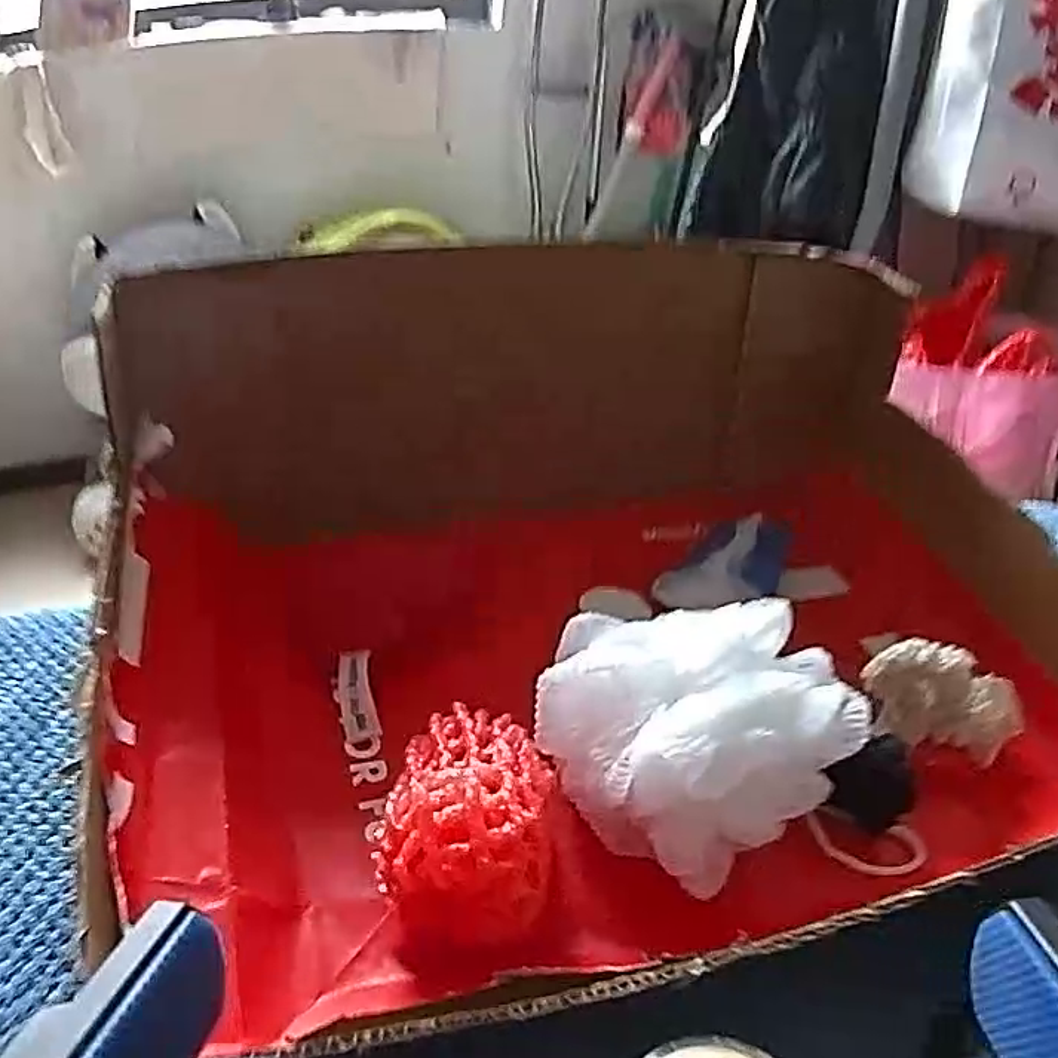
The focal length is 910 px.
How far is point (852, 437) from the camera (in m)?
0.461
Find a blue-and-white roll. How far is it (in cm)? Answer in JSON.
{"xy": [744, 555], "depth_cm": 40.4}
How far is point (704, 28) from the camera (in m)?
1.503
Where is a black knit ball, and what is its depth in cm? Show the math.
Position in the image: (877, 778)
Edge pixels: (835, 814), (910, 763)
Apparent size = sqrt((910 - 835)**2 + (814 - 763)**2) = 91 px
Actual size ~ 3.1 cm
Depth = focal length * actual size / apparent size = 910 * 3.1 / 91 = 31.0 cm
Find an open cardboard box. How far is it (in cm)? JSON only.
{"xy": [447, 333], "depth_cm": 36.8}
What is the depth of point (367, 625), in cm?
36.8
